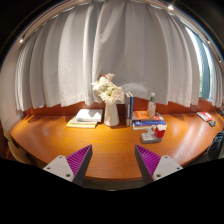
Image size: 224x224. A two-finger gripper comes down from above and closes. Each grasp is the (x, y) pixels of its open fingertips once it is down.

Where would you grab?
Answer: [[153, 128], [166, 130]]

